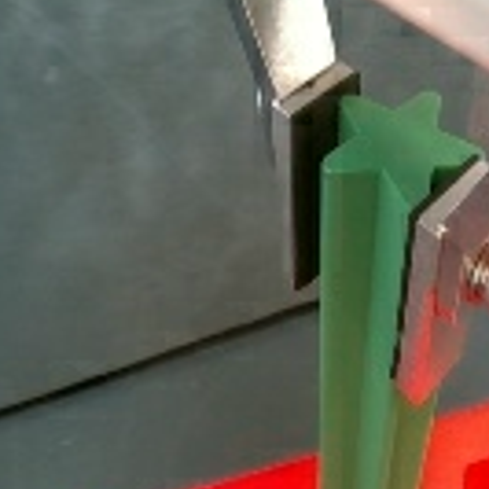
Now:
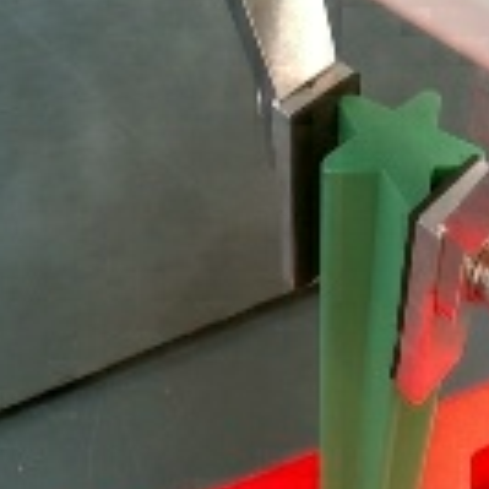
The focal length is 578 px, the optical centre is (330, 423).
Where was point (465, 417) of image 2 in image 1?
[462, 430]
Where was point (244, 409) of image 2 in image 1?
[267, 410]
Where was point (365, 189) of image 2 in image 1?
moved
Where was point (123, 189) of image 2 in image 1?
[169, 205]
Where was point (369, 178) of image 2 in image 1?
moved
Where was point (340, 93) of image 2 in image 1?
on the gripper
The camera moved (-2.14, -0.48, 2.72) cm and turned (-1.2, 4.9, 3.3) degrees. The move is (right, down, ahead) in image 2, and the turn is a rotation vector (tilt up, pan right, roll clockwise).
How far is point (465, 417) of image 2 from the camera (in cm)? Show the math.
Match in image 1: (462, 430)
Lens distortion: small
With the camera's turn undone = (462, 430) rotated by (1.2, -4.9, -3.3) degrees = (411, 412)
Disparity in x = 411 - 465 = -54 px
Pixels from centre = 411 - 330 = 81 px
Depth = (focal length * move right - pixels from centre * move ahead) / disparity = (578 * (-2.14) - 81 * 2.72) / (-54) = (-1236.92 - 220.32) / (-54) = -1457.24 / (-54) = 27.0 cm
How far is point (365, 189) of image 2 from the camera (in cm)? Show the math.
Match in image 1: it moved, so can't triangulate
Depth by eye: about 12.6 cm
